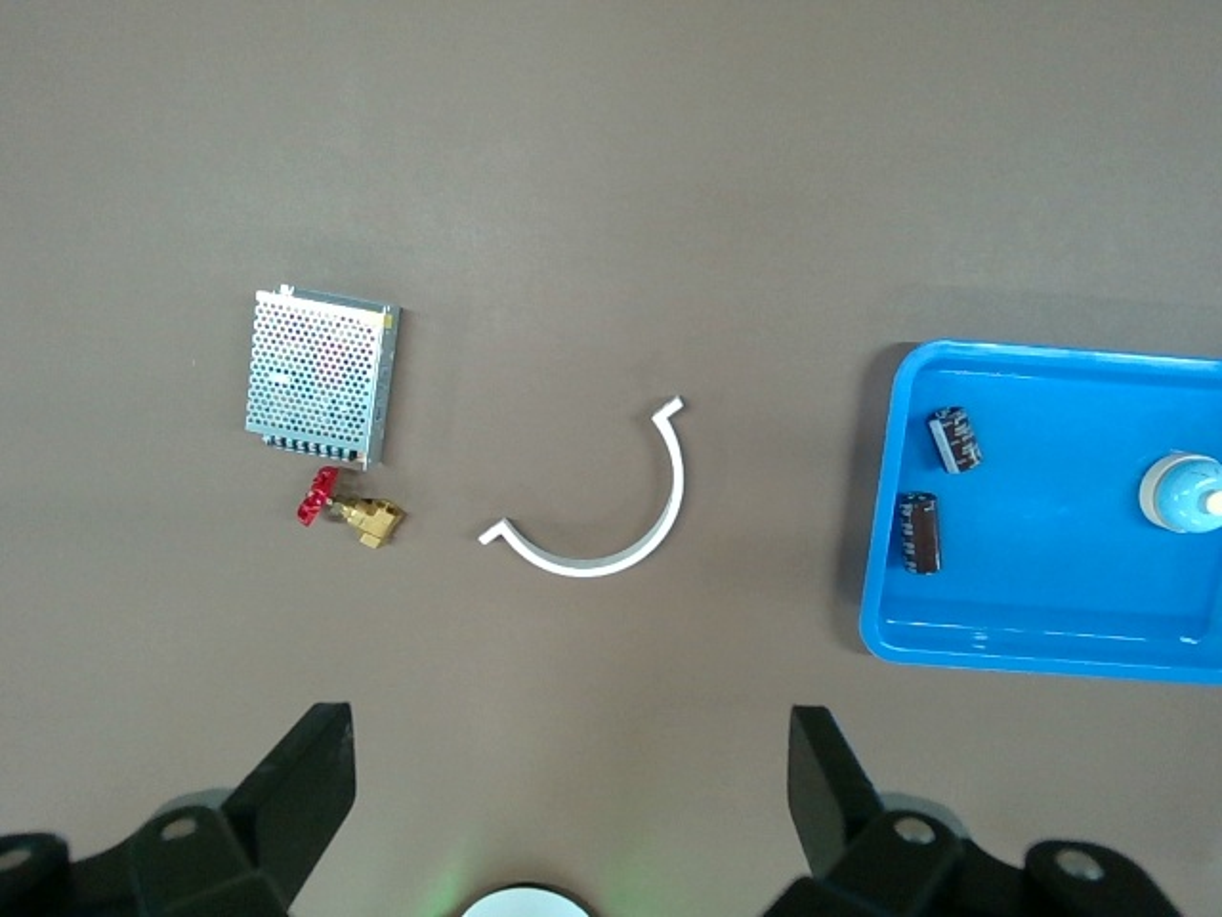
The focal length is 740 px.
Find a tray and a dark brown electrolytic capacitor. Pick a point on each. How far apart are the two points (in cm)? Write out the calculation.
Tray: pixel (1058, 581), depth ~ 62.0 cm
Dark brown electrolytic capacitor: pixel (919, 507), depth ~ 58.9 cm
Offset in the image plane ~ 14.7 cm
Depth offset = 62.0 - 58.9 = 3.1 cm
Distance = sqrt(offset in the image plane**2 + depth offset**2) = sqrt(14.7**2 + 3.1**2) = 15.0 cm
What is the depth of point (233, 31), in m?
0.555
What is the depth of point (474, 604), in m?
0.638
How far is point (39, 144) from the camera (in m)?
0.573
